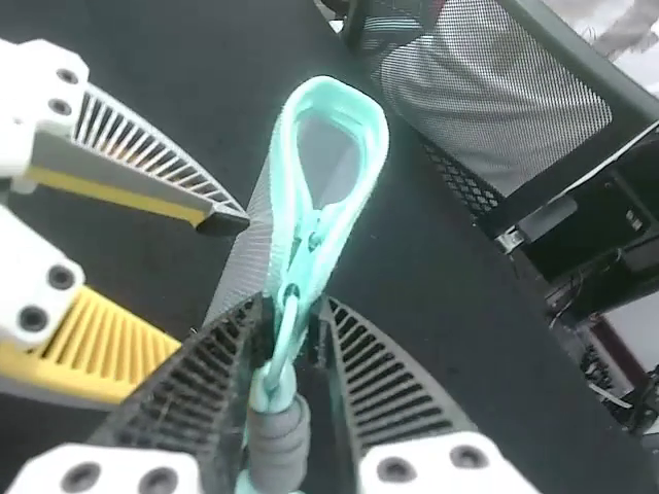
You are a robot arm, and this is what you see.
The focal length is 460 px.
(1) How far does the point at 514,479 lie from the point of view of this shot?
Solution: That's 7.3 cm.
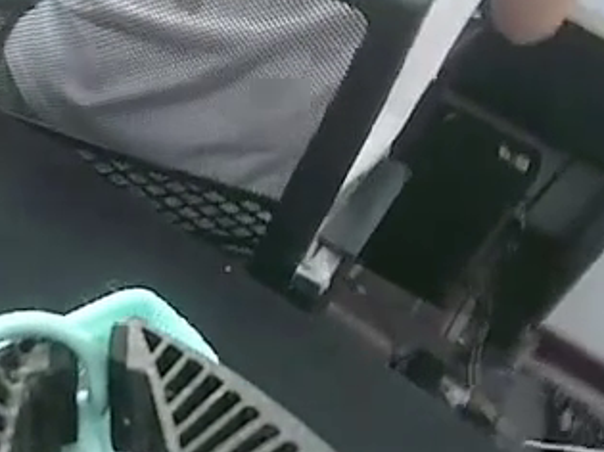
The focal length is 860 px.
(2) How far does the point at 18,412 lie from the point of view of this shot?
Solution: That's 10.2 cm.
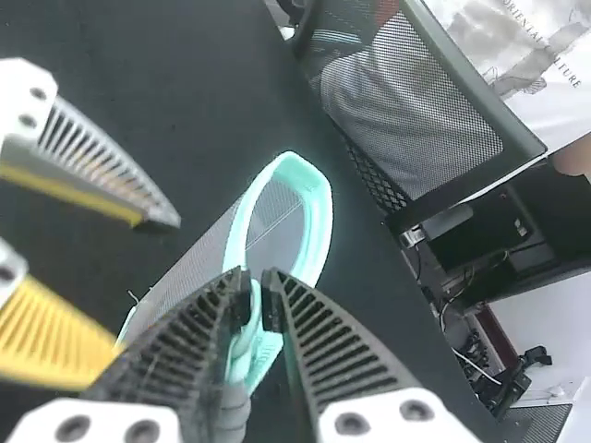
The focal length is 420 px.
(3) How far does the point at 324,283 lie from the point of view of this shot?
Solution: That's 41.8 cm.
